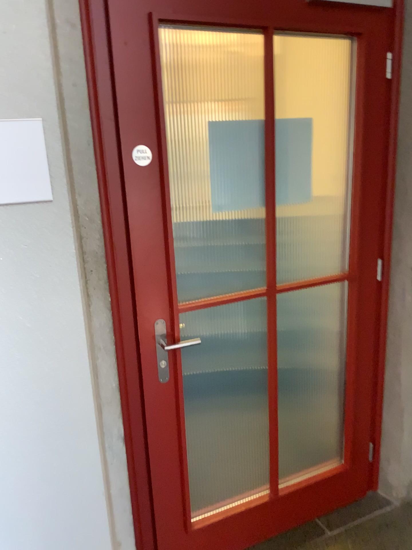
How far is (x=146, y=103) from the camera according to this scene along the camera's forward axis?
53.1 inches

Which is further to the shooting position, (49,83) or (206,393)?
(206,393)

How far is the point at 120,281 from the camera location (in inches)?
57.1

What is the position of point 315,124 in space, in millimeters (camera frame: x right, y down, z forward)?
(404, -528, 1665)

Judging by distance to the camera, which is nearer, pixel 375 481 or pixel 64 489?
pixel 64 489

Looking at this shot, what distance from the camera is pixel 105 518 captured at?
152cm

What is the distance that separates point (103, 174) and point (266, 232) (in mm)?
588

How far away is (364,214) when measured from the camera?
1.80 meters

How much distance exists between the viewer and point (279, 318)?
5.75 feet

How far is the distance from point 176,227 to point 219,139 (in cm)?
33

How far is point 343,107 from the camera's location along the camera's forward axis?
170 centimetres

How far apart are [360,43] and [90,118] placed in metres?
1.02

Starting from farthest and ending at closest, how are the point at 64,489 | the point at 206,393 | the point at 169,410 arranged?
1. the point at 206,393
2. the point at 169,410
3. the point at 64,489

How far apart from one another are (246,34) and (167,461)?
149 cm

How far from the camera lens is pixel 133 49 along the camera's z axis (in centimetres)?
131

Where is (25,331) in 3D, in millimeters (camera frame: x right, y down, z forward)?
(-509, 176, 1291)

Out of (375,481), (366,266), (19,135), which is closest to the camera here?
(19,135)

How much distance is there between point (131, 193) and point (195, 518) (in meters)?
1.27

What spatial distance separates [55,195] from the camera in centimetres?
124

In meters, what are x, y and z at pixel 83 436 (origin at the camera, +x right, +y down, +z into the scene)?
(-0.38, 0.52, 1.43)

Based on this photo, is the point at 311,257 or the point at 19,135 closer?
the point at 19,135

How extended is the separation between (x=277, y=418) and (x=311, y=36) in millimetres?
1422

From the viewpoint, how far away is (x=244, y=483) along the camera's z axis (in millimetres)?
1853
